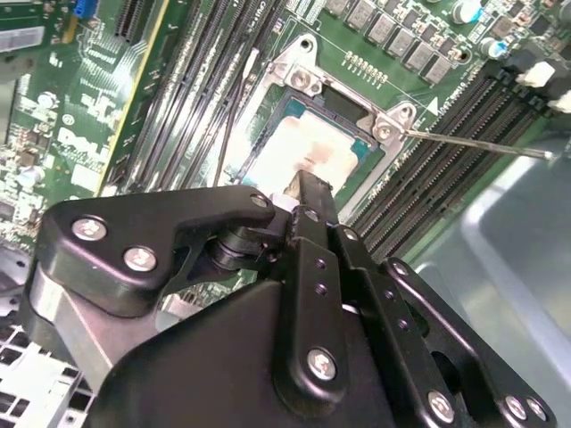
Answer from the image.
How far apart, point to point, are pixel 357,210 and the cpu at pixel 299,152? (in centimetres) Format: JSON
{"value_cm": 5.0}
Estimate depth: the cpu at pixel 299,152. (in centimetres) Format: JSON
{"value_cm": 17.3}
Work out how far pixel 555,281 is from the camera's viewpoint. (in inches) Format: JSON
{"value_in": 5.5}
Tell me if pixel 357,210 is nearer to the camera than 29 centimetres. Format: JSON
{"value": true}
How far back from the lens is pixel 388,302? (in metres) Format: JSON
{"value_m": 0.091}
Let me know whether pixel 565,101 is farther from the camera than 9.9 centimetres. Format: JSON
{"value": true}
